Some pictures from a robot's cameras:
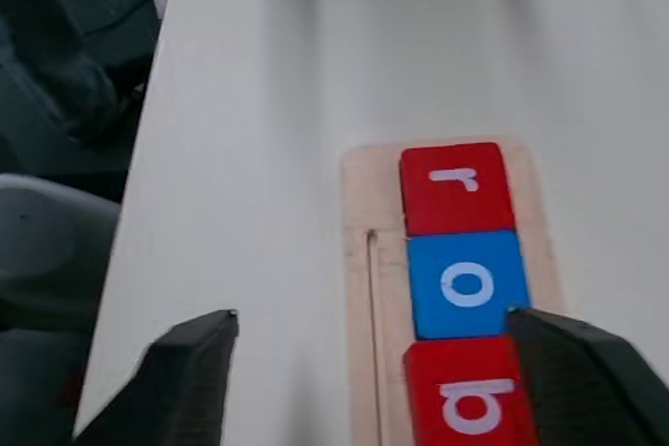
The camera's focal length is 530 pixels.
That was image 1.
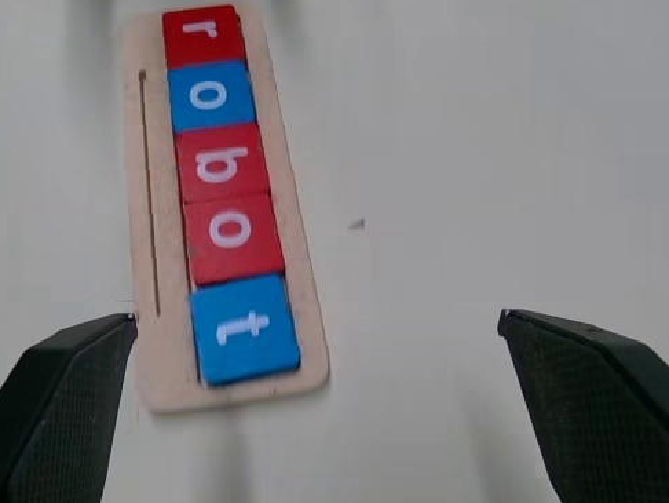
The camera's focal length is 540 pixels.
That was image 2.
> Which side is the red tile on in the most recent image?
Left
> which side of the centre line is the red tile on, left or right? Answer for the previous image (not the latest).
Right
